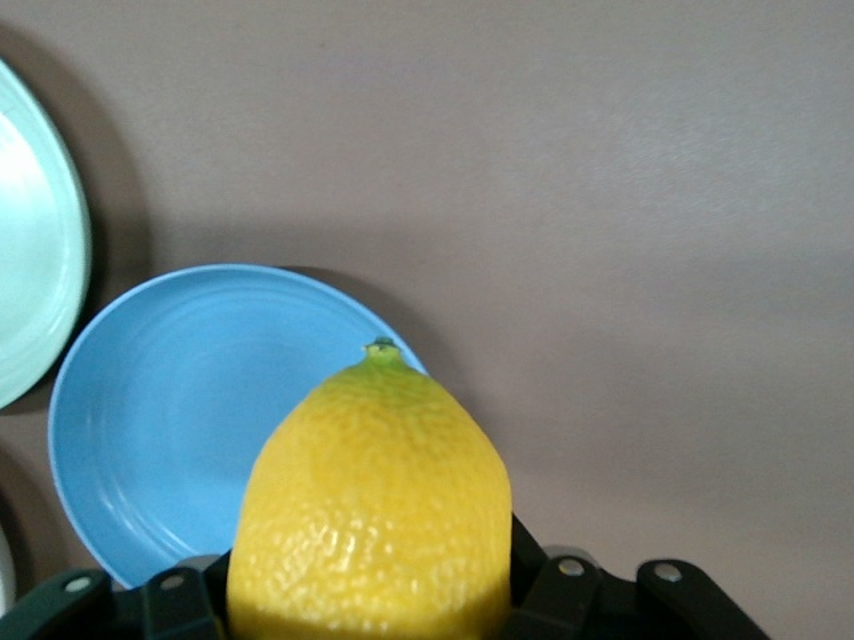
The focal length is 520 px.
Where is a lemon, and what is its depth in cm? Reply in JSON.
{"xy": [375, 520], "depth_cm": 9.7}
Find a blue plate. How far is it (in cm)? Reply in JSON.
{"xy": [179, 380], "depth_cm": 25.3}
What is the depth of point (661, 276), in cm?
24.5
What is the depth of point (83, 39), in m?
0.232
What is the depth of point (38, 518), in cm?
28.8
